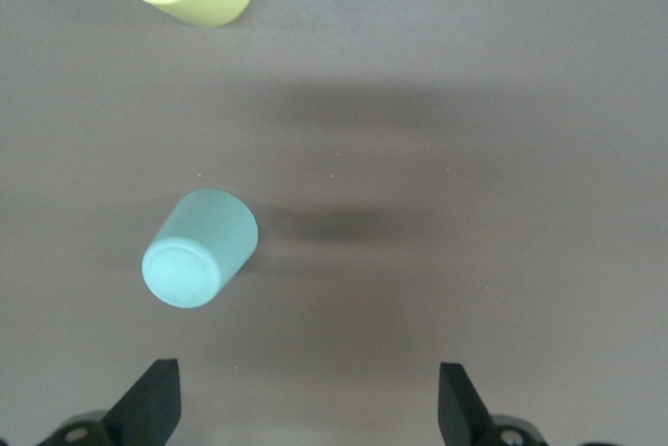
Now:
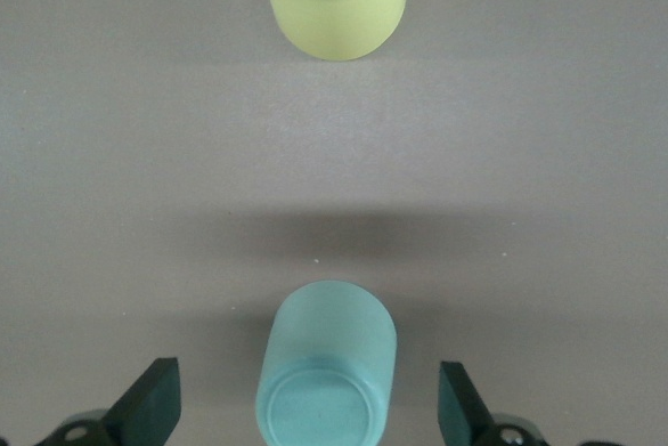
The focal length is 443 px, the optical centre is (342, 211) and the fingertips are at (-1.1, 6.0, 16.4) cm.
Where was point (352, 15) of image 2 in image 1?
[199, 8]
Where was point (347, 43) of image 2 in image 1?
[206, 19]
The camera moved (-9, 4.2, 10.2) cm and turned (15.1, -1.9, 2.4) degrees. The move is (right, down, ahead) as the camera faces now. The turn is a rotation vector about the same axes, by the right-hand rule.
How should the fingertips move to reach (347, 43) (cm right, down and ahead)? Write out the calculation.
Same point in image 1: (206, 19)
Lens distortion: small
With the camera's turn undone = (206, 19) rotated by (-15.1, 1.9, -2.4) degrees = (226, 152)
Shift in x = 226 - 347 = -121 px
Pixels from centre = 226 - 342 = -116 px
Depth = (focal length * move right - pixels from centre * move ahead) / shift = (443 * (-9) - (-116) * 10.2) / (-121) = (-3987 - (-1183.2)) / (-121) = -2803.8 / (-121) = 23.2 cm
Right of the camera = (x - centre x) * depth / focal length = (347 - 342) * 23.2 / 443 = 0.3 cm
Down from the camera = (y - centre y) * depth / focal length = (43 - 211) * 23.2 / 443 = -8.8 cm
Offset = (right, down, depth) - fingertips = (0.3, -8.8, 23.2) - (-1.1, 6.0, 16.4) = (1.4, -14.8, 6.8) cm
Between the fingers? no
